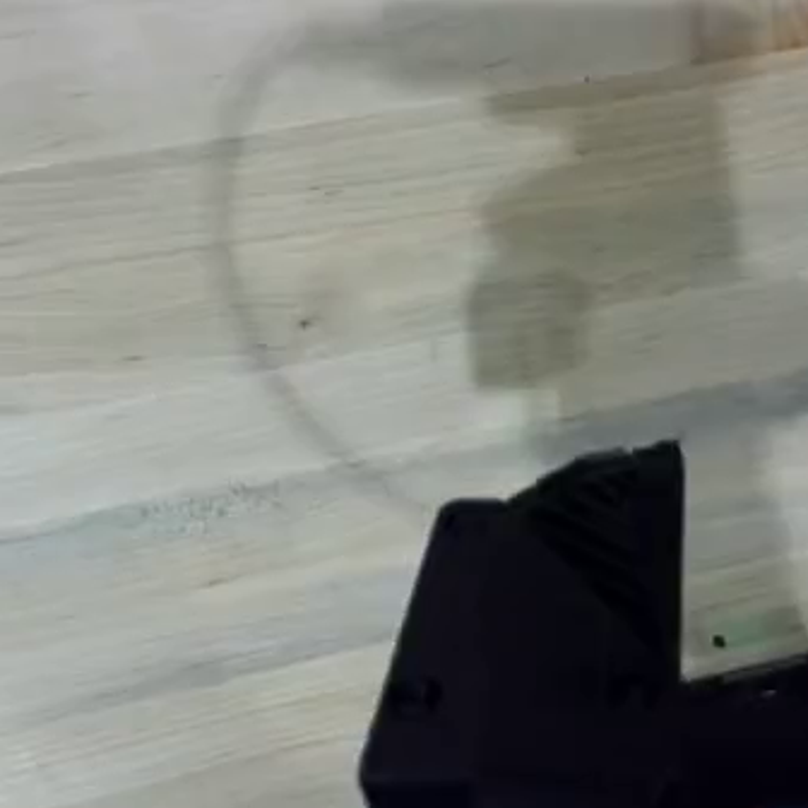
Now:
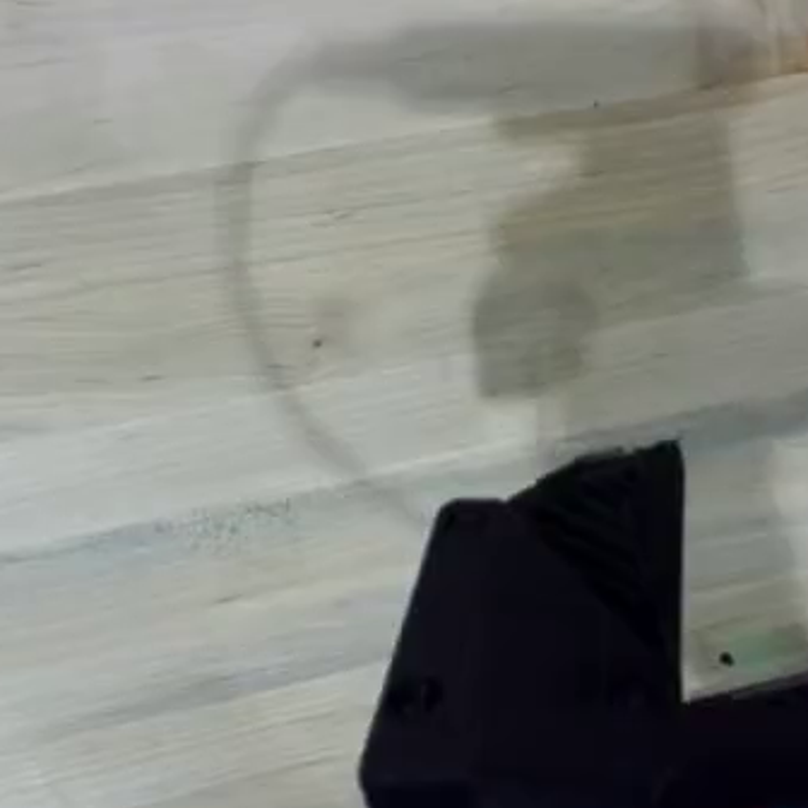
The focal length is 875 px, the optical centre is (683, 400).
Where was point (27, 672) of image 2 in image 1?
[13, 656]
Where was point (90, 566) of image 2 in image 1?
[75, 549]
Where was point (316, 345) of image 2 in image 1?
[303, 324]
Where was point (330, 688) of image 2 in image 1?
[319, 672]
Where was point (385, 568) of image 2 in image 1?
[375, 551]
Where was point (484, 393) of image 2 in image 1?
[476, 380]
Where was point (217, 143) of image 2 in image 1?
[200, 118]
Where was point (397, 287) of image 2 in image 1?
[386, 266]
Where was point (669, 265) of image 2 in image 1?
[662, 245]
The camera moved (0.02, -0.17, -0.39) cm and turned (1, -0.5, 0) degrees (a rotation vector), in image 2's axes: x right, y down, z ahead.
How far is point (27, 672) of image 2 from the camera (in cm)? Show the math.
Match in image 1: (13, 656)
Lens distortion: small
Without the rotation = (13, 656) rotated by (-1, 0.5, 0) degrees = (22, 671)
Shift in x = 22 - 27 = -5 px, too small to triangulate
Depth ≈ 38.8 cm
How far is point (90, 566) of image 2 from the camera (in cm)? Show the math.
Match in image 1: (75, 549)
Lens distortion: small
Without the rotation = (75, 549) rotated by (-1, 0.5, 0) degrees = (84, 564)
Shift in x = 84 - 90 = -6 px, too small to triangulate
Depth ≈ 37.9 cm
